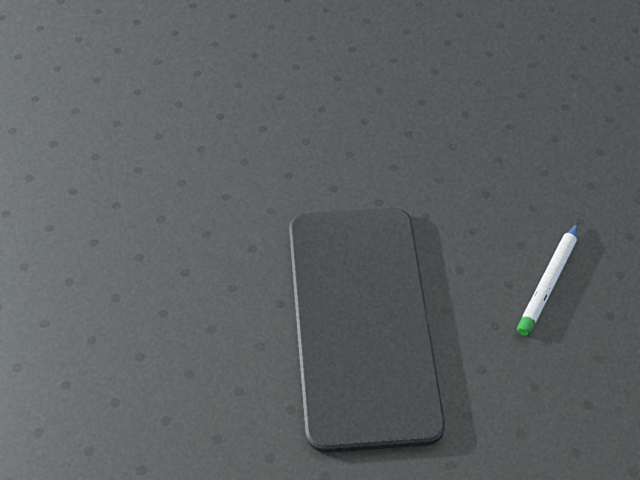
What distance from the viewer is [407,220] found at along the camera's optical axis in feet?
2.128

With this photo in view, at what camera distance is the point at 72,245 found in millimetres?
644

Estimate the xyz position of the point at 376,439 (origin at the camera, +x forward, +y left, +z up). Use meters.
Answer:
(0.563, -0.030, -0.108)

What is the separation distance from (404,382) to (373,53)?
10.49 inches

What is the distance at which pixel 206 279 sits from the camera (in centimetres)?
63.1

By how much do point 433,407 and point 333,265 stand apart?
10.8 cm

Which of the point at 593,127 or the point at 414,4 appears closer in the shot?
the point at 593,127

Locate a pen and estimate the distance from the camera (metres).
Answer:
(547, 282), 0.623 metres

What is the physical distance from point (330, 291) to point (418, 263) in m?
0.058

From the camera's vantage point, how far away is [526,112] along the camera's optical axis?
2.340 ft

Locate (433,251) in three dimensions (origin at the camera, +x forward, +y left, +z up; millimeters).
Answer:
(645, -70, -7)

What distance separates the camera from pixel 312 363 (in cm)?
59.0

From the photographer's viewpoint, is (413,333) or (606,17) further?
(606,17)

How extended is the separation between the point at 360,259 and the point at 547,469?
164 millimetres

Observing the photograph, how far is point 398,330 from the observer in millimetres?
603

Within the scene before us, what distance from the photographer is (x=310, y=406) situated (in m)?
0.574

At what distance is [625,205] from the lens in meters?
0.668

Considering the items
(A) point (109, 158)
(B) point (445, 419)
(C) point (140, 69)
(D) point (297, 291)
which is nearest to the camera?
(B) point (445, 419)
